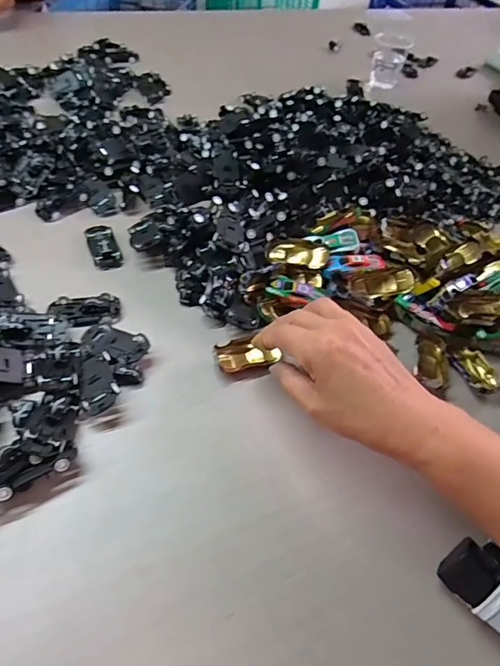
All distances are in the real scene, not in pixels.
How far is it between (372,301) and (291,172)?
0.626ft

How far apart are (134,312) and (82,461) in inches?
5.99

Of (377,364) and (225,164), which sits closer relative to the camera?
(377,364)

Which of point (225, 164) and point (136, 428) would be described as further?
point (225, 164)

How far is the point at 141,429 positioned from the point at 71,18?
1150mm

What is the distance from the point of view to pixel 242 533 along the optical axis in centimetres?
32.0

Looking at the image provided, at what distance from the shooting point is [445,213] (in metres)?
0.583

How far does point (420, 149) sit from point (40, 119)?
51.8 cm

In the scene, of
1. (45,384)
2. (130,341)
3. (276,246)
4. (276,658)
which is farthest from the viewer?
(276,246)

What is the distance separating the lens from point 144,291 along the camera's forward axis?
18.04 inches

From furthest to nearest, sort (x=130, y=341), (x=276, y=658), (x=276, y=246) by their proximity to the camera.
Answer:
(x=276, y=246) → (x=130, y=341) → (x=276, y=658)

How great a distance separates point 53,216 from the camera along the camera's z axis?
0.514 metres

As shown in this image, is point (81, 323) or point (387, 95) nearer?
point (81, 323)

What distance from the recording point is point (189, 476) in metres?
0.347

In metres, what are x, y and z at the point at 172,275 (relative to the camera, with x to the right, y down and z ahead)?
(-0.080, -0.059, 0.471)

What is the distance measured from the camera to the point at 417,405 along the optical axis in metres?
0.299

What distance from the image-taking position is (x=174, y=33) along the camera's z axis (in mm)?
1191

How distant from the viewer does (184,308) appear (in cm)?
44.9

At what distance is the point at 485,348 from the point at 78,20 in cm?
119.8

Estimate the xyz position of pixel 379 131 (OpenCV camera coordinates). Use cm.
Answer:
(17.2, -26.8, 61.3)

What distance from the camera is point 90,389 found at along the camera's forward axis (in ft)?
1.208

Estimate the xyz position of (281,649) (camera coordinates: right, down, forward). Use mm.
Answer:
(19, 198, 288)

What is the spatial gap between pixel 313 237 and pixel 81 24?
1010 millimetres
